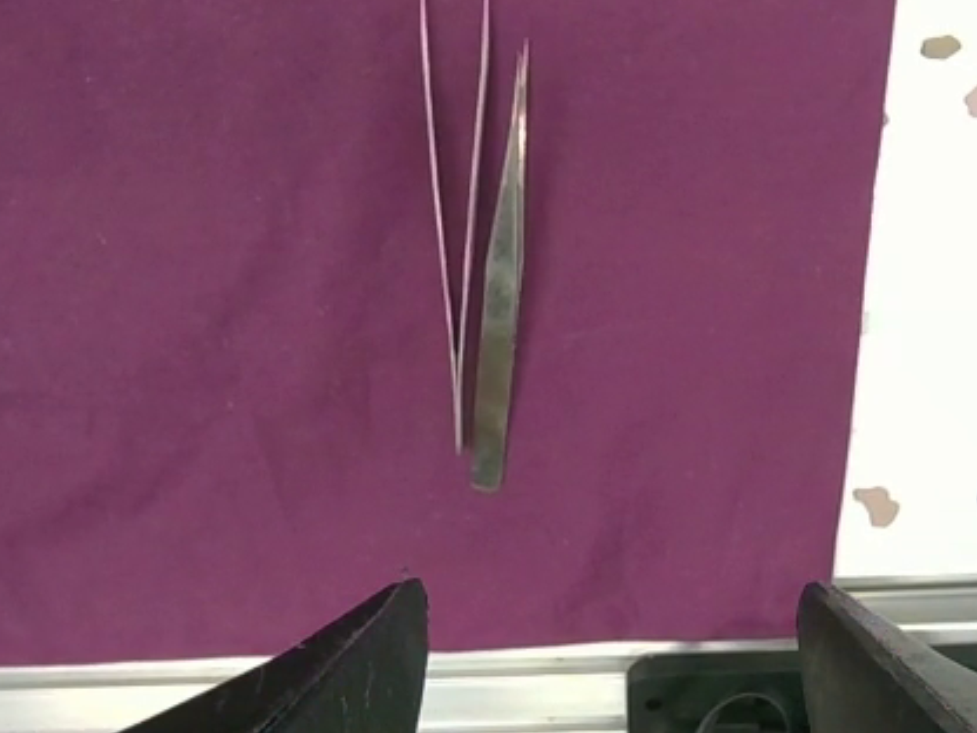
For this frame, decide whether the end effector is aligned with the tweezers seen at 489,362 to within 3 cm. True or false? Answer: False
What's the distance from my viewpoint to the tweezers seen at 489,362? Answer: Approximately 27.0 cm
